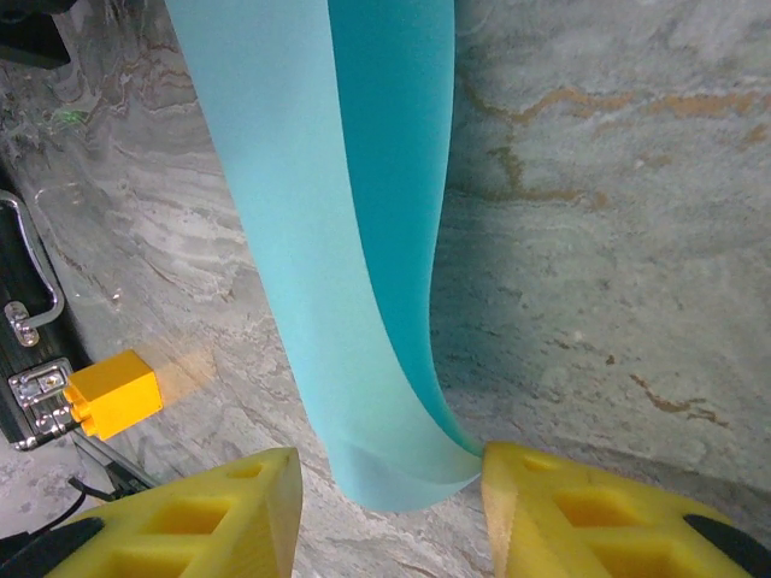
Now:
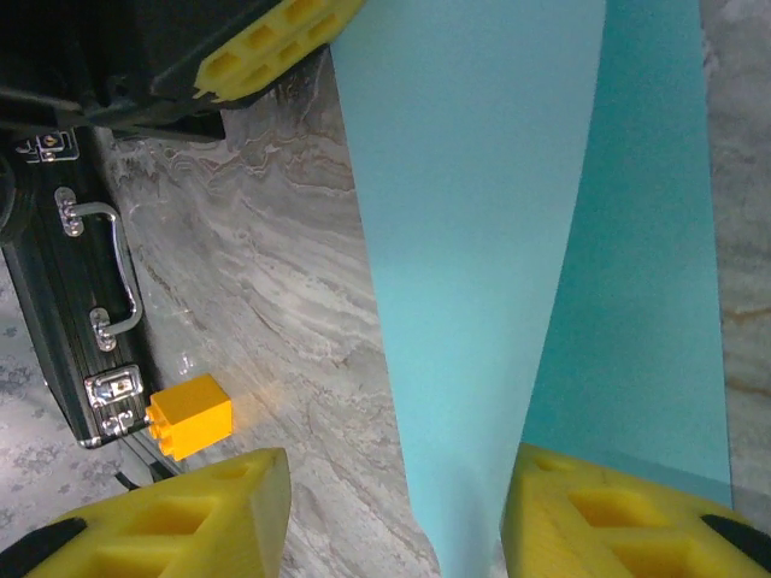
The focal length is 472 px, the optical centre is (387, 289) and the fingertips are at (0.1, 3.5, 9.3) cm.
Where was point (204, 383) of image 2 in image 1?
[126, 359]
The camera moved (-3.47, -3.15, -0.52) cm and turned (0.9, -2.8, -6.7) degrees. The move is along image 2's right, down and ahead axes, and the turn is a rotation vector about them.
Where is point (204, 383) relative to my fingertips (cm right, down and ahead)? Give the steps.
Same point in image 1: (126, 359)
Lens distortion: small
Without the rotation = (126, 359) rotated by (-0.9, 2.8, 6.7) degrees = (148, 336)
Parallax in x = 148 - 204 = -56 px
Pixels from centre = 148 - 387 = -239 px
Depth = (focal length × move right - pixels from centre × move ahead) / parallax = (472 × (-3.47) - (-239) × (-0.52)) / (-56) = (-1637.84 - 124.28) / (-56) = -1762.12 / (-56) = 31.5 cm
Right of the camera = (x - centre x) × depth / focal length = (204 - 387) × 31.5 / 472 = -12.2 cm
Down from the camera = (y - centre y) × depth / focal length = (383 - 289) × 31.5 / 472 = 6.3 cm
Offset = (right, down, depth) - fingertips = (-12.2, 6.3, 31.5) - (0.1, 3.5, 9.3) = (-12.3, 2.8, 22.2) cm
Between the fingers? no
